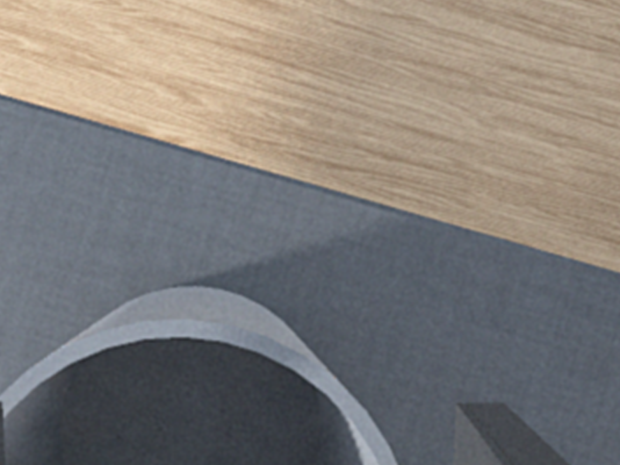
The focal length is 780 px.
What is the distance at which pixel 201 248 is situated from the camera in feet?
0.772

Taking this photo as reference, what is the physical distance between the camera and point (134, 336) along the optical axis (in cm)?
13.2

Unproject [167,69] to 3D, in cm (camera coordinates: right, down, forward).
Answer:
(-16.3, -18.8, 88.1)

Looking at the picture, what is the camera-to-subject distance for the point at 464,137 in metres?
0.923

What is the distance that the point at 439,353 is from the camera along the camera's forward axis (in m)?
0.244

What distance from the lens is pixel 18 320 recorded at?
228mm

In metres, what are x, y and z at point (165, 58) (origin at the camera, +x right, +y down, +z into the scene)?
(-0.165, -0.200, 0.881)

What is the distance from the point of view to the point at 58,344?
229 millimetres

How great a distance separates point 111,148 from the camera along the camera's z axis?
232mm

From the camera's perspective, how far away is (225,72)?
889 millimetres

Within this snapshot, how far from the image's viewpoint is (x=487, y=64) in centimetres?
92.8

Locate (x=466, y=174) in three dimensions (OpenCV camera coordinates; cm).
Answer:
(17.8, -6.7, 92.3)
